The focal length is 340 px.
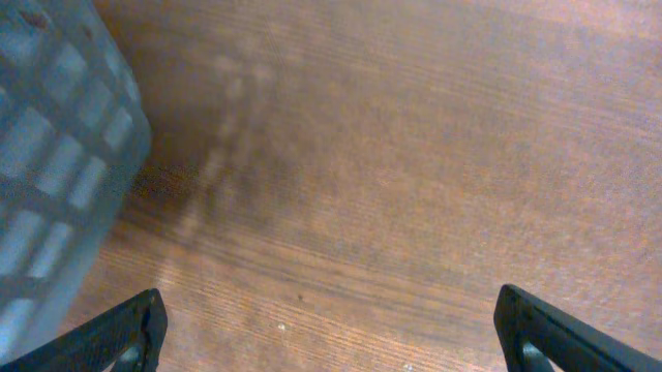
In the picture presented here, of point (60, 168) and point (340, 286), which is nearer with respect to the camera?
point (60, 168)

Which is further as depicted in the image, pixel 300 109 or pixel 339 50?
pixel 339 50

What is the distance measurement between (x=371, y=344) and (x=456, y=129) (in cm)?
16.0

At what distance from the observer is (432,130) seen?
248mm

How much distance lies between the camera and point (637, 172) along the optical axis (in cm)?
23.6

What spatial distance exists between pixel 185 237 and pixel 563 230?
0.249 m

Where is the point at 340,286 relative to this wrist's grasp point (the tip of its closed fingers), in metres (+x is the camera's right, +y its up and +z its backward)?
(0.006, -0.028, -0.113)

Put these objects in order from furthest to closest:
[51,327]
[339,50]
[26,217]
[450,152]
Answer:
[339,50], [450,152], [51,327], [26,217]

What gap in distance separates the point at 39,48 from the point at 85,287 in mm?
144

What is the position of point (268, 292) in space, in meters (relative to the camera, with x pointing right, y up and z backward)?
(-0.039, -0.065, -0.206)

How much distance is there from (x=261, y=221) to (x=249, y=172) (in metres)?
0.037

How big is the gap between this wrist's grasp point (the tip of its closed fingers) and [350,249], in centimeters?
12.2

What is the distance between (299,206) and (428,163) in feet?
0.314

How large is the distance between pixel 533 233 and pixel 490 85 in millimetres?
119

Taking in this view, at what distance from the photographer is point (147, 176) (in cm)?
23.3

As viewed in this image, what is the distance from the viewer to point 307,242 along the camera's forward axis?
0.218 m

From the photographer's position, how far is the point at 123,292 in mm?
205

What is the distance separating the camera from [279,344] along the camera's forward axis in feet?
0.643

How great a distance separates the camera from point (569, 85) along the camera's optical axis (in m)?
0.263

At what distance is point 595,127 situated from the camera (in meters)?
0.249

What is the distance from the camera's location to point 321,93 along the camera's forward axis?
0.259 metres

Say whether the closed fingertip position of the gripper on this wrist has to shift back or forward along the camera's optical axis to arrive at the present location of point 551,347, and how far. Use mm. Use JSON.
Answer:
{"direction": "back", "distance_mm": 25}

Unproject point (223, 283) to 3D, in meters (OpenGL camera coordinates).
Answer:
(-0.067, -0.060, -0.208)

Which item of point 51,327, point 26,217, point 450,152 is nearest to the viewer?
point 26,217

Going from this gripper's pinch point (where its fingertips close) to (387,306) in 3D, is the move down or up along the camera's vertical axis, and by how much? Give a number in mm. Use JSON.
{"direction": "down", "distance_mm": 39}

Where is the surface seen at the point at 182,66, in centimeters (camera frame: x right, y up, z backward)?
(-12.0, 9.6, -26.8)
